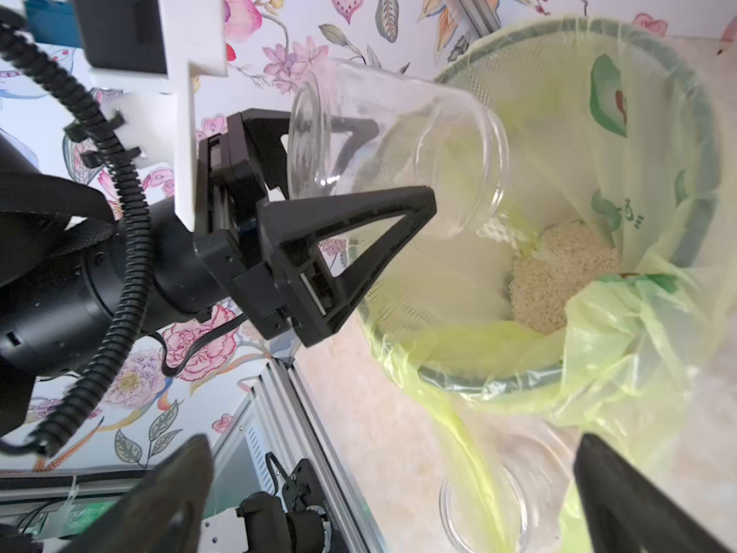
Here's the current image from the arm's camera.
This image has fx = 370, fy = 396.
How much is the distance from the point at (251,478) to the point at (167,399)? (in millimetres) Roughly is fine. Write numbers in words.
Two hundred eight millimetres.

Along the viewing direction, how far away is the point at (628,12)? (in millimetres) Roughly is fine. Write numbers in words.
Four hundred twenty-five millimetres.

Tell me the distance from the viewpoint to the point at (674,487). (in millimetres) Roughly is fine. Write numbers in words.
Three hundred eighteen millimetres.

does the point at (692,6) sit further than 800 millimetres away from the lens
No.

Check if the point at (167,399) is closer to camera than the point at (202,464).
No.

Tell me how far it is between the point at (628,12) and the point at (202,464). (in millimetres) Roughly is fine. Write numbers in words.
Six hundred ten millimetres.

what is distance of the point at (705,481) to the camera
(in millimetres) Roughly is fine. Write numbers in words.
Three hundred six millimetres.

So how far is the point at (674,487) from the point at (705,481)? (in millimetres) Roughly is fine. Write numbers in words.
Twenty-four millimetres.

